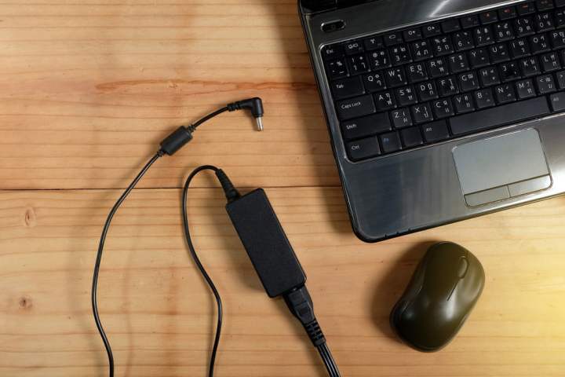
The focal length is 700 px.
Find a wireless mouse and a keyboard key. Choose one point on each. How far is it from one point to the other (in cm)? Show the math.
Wireless mouse: pixel (438, 297), depth ≈ 62.2 cm
Keyboard key: pixel (499, 116), depth ≈ 63.0 cm
Difference across the image ≈ 17.1 cm
Depth difference = 63.0 − 62.2 = 0.8 cm
Total distance = √(difference across the image² + depth difference²) = √(17.1² + 0.8²) = 17.1 cm
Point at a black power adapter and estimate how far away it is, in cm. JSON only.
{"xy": [266, 243], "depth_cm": 63.2}
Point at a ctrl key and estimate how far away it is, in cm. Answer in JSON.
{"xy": [363, 148], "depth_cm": 62.6}
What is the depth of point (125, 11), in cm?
67.2
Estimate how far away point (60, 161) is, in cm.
66.2
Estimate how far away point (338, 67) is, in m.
0.629
